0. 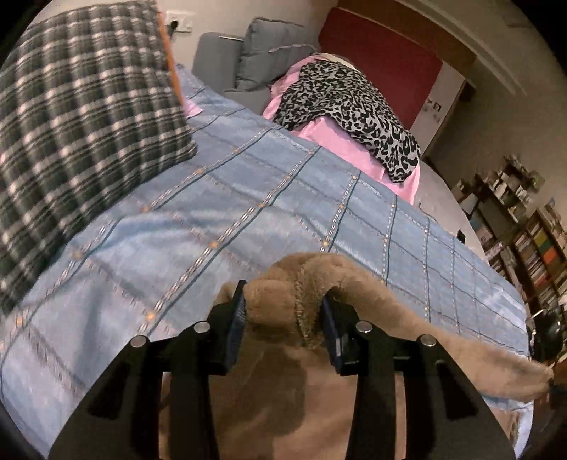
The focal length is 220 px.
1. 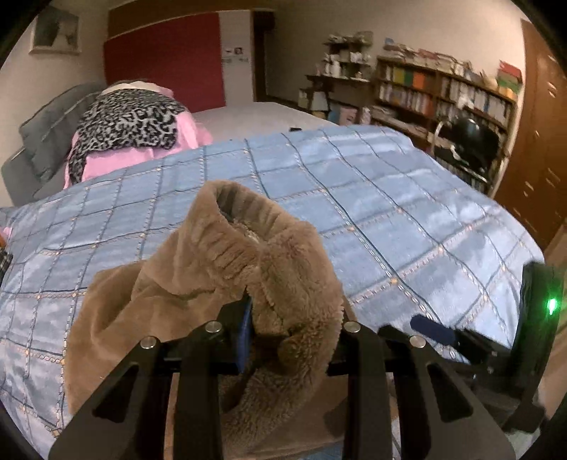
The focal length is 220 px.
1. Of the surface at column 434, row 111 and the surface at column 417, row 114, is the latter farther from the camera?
Yes.
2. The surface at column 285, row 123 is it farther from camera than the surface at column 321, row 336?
Yes.
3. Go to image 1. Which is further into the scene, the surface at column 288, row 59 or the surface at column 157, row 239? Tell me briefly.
The surface at column 288, row 59 sits farther back.
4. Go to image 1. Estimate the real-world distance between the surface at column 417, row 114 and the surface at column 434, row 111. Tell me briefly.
Somewhere around 0.249 meters.
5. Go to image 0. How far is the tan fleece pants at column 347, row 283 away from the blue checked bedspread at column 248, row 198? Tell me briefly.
Around 0.272 meters, point to point.
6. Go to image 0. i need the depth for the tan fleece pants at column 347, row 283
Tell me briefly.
Roughly 0.121 meters.
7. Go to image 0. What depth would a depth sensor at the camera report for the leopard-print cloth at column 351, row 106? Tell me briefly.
Looks like 0.798 meters.
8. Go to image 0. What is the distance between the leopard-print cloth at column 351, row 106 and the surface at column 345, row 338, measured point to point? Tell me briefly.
About 0.976 meters.
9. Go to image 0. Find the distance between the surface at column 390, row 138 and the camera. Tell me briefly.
Approximately 0.783 meters.
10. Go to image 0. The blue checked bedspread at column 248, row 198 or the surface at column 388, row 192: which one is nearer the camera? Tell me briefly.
The blue checked bedspread at column 248, row 198 is closer.
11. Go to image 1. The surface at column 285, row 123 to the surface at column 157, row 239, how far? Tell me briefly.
About 1.486 meters apart.
